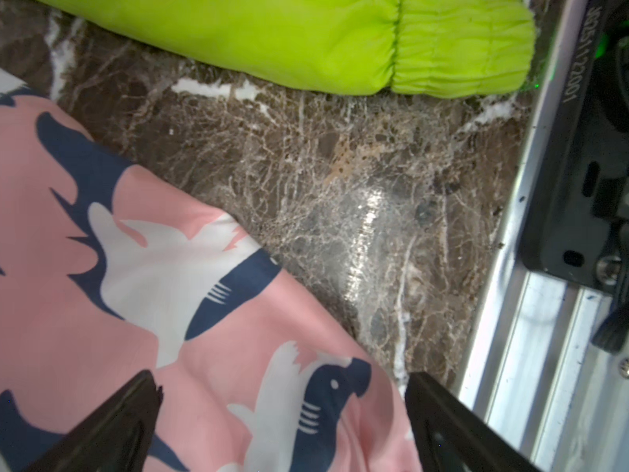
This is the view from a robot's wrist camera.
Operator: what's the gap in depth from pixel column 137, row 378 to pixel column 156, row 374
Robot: approx. 0.029 m
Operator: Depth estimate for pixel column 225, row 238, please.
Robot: approx. 0.115 m
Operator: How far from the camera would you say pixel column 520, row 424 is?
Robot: approx. 0.150 m
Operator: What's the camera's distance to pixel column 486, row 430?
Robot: approx. 0.075 m
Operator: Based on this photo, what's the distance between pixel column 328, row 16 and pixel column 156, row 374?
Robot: approx. 0.157 m
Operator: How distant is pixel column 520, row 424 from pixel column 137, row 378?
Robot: approx. 0.184 m
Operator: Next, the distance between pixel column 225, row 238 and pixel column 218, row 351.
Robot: approx. 0.047 m
